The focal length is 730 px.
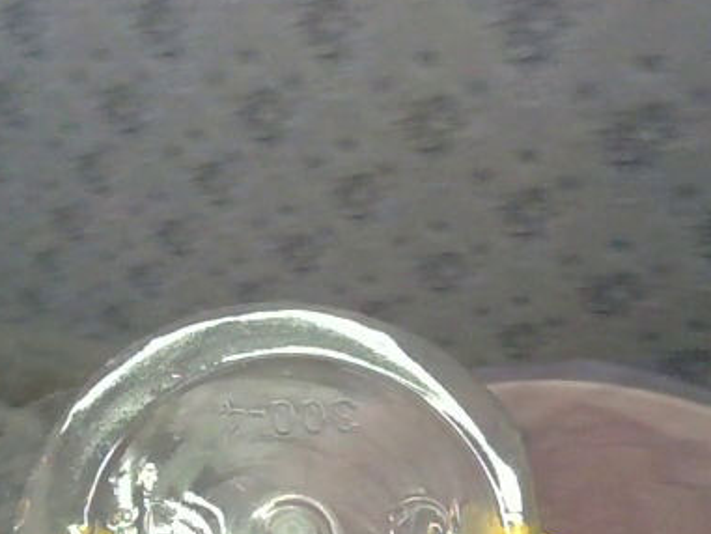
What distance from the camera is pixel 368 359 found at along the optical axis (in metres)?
0.081

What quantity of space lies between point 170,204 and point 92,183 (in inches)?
2.96

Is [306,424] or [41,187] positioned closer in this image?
[306,424]

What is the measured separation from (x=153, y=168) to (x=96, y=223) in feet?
0.369

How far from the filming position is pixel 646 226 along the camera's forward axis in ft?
1.526

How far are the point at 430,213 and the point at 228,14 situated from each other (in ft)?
0.613

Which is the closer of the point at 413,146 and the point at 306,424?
the point at 306,424

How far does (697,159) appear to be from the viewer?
1.386ft

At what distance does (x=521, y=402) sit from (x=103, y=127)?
39.0 cm

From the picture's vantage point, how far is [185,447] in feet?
0.247

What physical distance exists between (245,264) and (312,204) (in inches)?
4.15

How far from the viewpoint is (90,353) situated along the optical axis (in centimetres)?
75.8

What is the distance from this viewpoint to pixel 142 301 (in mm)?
708

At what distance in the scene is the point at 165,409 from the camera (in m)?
0.076

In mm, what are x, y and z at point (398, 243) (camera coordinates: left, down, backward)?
(-30, -17, -541)

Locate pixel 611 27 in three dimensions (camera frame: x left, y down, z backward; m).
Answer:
(-0.128, -0.121, -0.385)

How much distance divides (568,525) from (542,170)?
207 mm

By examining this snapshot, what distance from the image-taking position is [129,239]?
64.1cm

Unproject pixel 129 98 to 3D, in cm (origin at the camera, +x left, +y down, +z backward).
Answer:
(16.4, -12.3, -51.8)

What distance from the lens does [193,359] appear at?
0.079 m

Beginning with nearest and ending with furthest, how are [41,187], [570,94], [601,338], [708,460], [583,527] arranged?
[708,460]
[583,527]
[570,94]
[601,338]
[41,187]

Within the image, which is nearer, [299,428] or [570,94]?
[299,428]

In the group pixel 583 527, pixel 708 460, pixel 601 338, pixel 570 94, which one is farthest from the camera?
pixel 601 338
